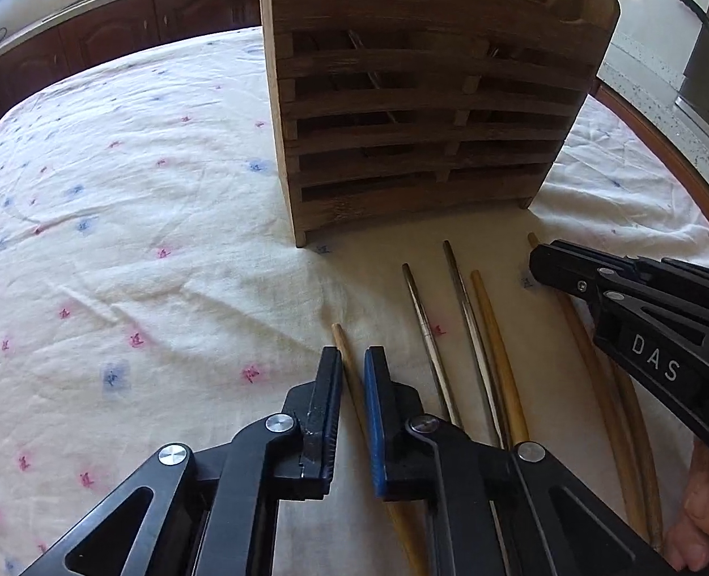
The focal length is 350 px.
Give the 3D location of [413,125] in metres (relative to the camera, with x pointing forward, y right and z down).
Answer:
(0.117, 0.022, -0.059)

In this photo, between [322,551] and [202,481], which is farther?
[322,551]

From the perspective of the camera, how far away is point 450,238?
165 mm

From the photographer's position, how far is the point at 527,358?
0.133 m

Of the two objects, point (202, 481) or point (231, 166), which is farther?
point (231, 166)

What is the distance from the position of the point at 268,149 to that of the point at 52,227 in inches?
5.69

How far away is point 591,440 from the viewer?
4.46 inches

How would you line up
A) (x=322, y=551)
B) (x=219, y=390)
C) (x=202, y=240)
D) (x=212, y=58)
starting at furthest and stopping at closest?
1. (x=212, y=58)
2. (x=202, y=240)
3. (x=219, y=390)
4. (x=322, y=551)

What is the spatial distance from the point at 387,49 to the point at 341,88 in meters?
0.020

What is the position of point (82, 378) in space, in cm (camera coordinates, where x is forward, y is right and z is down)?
(10.9, -11.2, 3.9)

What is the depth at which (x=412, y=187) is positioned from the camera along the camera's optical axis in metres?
0.146

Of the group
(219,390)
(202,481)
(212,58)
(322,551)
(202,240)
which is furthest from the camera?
(212,58)

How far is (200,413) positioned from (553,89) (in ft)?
0.633

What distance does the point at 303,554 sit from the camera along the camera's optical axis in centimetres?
8.9

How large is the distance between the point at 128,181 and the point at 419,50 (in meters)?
0.176

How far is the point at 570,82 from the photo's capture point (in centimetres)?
11.1

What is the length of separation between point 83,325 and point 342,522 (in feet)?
0.436

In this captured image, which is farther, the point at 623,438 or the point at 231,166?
the point at 231,166

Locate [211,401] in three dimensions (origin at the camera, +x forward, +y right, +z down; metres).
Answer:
(0.114, -0.051, 0.041)

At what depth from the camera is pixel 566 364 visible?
132mm

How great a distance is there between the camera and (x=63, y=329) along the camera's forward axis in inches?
4.67

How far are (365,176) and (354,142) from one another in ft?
0.058

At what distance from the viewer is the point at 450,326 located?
13.9 centimetres
